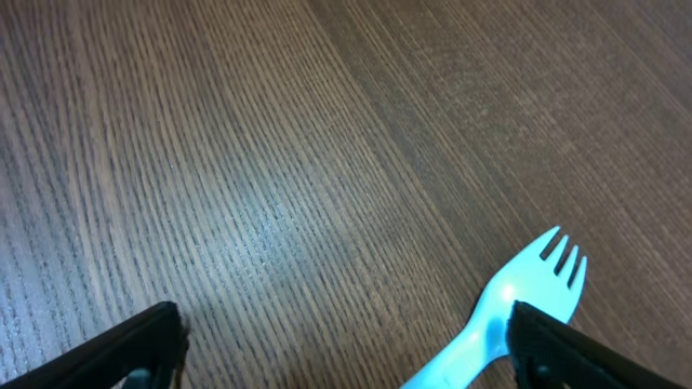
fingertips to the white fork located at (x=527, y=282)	7.1 centimeters.
